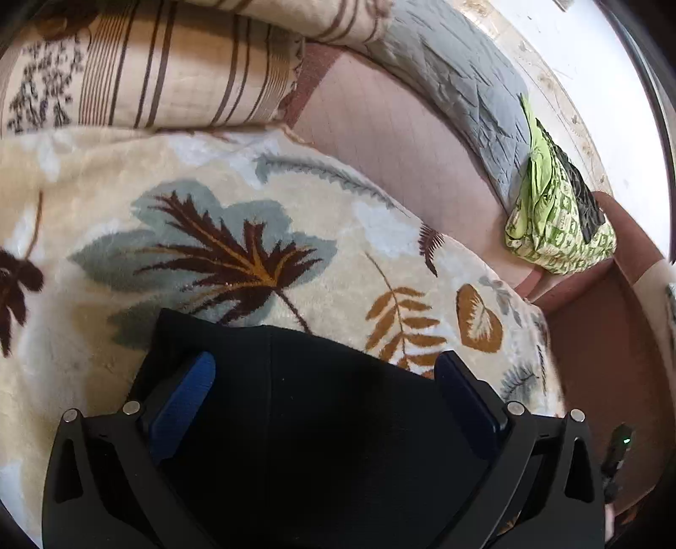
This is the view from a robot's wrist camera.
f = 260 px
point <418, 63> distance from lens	11.4 inches
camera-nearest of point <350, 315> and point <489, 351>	point <350, 315>
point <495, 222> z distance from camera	17.1 inches
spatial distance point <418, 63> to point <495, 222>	13.2 inches
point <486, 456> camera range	2.2 inches
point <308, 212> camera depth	8.6 inches
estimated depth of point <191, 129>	7.6 inches
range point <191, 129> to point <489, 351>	16.3 inches
